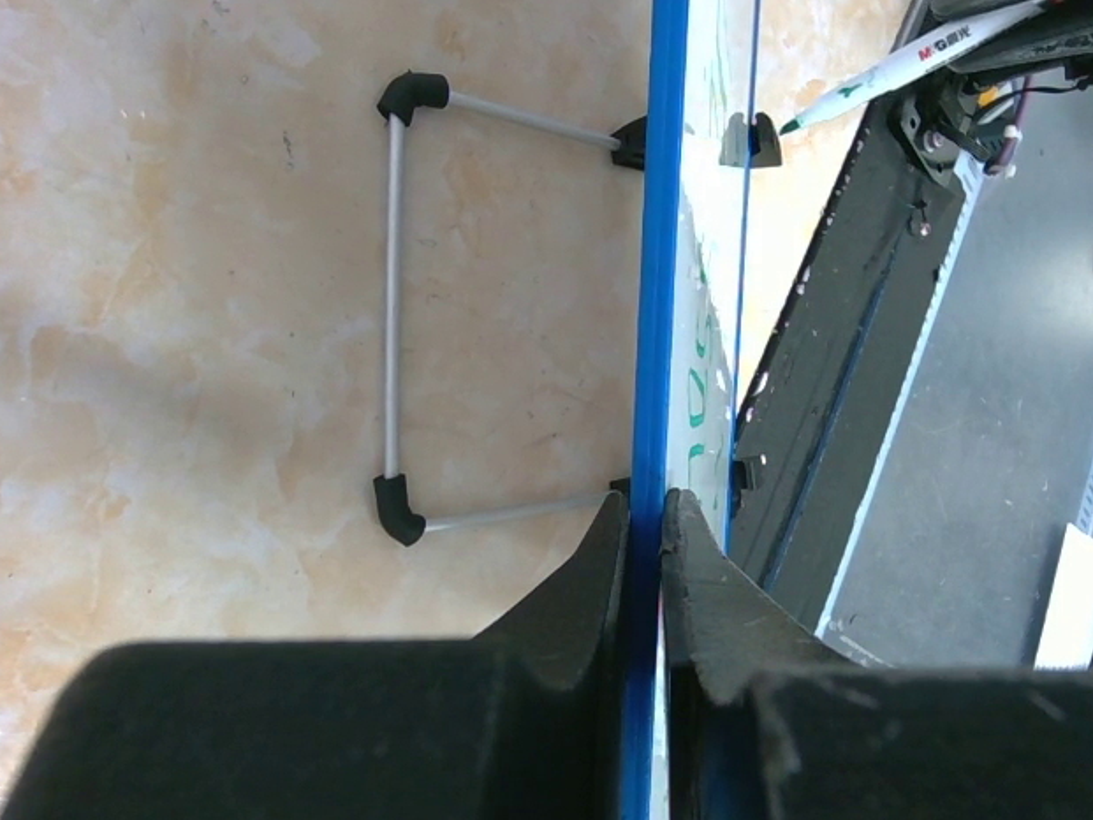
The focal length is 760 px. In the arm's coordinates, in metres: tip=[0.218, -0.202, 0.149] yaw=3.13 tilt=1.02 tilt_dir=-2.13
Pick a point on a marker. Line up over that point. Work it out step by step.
Marker: pixel (861, 85)
Where the gripper would land: (379, 452)
Error right in the picture ≈ 0.257 m
Error up in the picture ≈ 0.181 m
Picture right, in the arm's axes = (cos(yaw), sin(yaw)) = (cos(3.13), sin(3.13)) = (-1.000, 0.012)
Picture up, in the arm's axes = (-sin(yaw), cos(yaw)) = (-0.012, -1.000)
Move = error right * picture right + error up * picture up = 0.257 * (-1.000, 0.012) + 0.181 * (-0.012, -1.000) = (-0.259, -0.178) m
Goal = tip + move = (0.218, -0.202) + (-0.259, -0.178) = (-0.041, -0.380) m
Length of the move = sqrt((-0.259)^2 + (-0.178)^2) = 0.314 m
Already lined up (within 0.02 m)? 0.314 >= 0.02, so no
